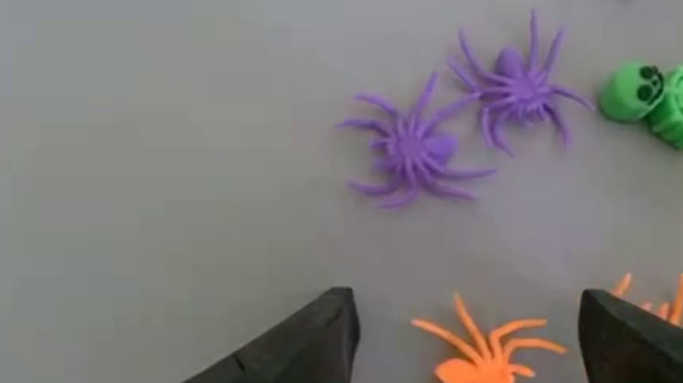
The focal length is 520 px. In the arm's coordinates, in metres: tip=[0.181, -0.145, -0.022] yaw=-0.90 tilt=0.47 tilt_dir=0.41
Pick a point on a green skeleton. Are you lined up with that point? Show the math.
Green skeleton: at (682, 104)
Going straight down, the gripper lands at: (466, 313)
Gap right in the image ≈ 0.045 m
Gap up in the image ≈ 0.045 m
Image right, in the arm's axes = (cos(yaw), sin(yaw)) = (cos(-0.90), sin(-0.90)) = (0.622, -0.783)
Image up, in the arm's axes = (-sin(yaw), cos(yaw)) = (0.783, 0.622)
Move = gap right × image right + gap up × image up = 0.045 × (0.622, -0.783) + 0.045 × (0.783, 0.622) = (0.063, -0.007) m
Target = tip + move = (0.181, -0.145) + (0.063, -0.007) = (0.244, -0.152) m
Length of the move = √(0.063² + (-0.007)²) = 0.063 m
Lined up (within 0.02 m)? 0.063 ≥ 0.02, so no
